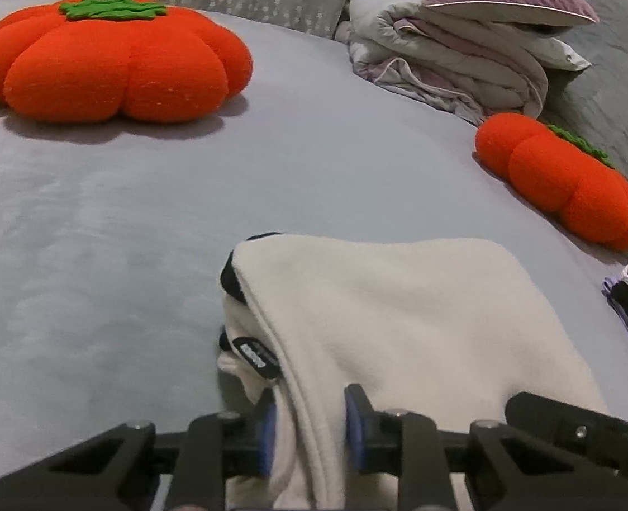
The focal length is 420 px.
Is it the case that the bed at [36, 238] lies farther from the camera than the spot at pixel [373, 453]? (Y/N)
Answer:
Y
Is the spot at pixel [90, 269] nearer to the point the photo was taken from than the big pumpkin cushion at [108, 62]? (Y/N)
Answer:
Y
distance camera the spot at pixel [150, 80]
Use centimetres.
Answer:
approx. 37.4 centimetres
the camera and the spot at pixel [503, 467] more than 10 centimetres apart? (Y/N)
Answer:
N
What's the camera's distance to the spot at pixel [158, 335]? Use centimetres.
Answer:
approx. 22.6 centimetres
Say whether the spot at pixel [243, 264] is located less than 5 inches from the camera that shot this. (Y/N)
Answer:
N
